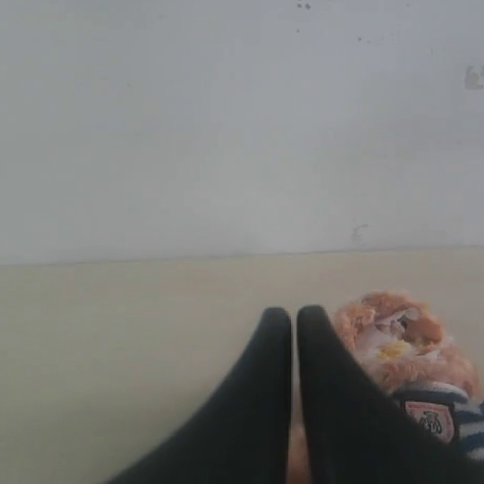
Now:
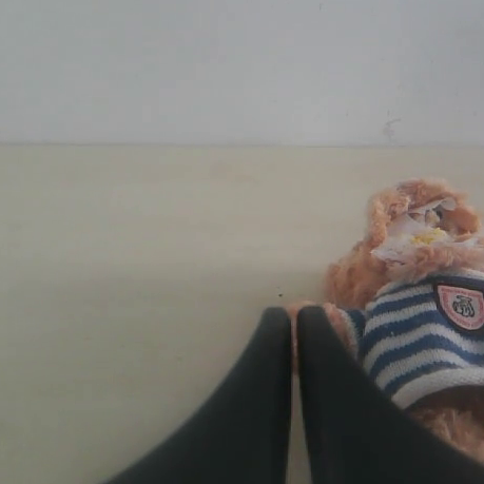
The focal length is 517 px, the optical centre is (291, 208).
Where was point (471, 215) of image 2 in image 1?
[434, 324]
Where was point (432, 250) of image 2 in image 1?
[397, 366]
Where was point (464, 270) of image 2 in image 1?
[429, 383]
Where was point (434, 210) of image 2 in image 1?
[399, 320]
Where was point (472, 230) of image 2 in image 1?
[437, 339]
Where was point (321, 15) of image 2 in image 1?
[285, 135]
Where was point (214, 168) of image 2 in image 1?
[187, 279]
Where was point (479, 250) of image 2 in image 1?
[441, 363]
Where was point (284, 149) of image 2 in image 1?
[256, 257]
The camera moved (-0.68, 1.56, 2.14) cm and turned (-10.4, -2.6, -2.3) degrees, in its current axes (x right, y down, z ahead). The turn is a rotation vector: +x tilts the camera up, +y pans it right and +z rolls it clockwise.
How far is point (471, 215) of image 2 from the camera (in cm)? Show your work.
Same point in image 1: (434, 324)
Lens distortion: small
Without the rotation = (434, 324) rotated by (10.4, 2.6, 2.3) degrees = (453, 235)
Parallax in y = 235 − 215 = 20 px
Pixels from centre = 235 − 208 = 27 px
Depth = (focal length × move down − pixels from centre × move ahead) / parallax = (517 × 1.56 − 27 × 2.14) / 20 = (806.52 − 57.78) / 20 = 748.74 / 20 = 37.4 cm
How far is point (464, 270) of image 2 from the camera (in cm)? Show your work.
Same point in image 1: (429, 383)
Lens distortion: small
Without the rotation = (429, 383) rotated by (10.4, 2.6, 2.3) degrees = (443, 291)
Parallax in x = 443 − 464 = -21 px
Pixels from centre = 443 − 291 = 152 px
Depth = (focal length × move right − pixels from centre × move ahead) / parallax = (517 × (-0.68) − 152 × 2.14) / (-21) = (-351.56 − 325.28) / (-21) = -676.84 / (-21) = 32.2 cm
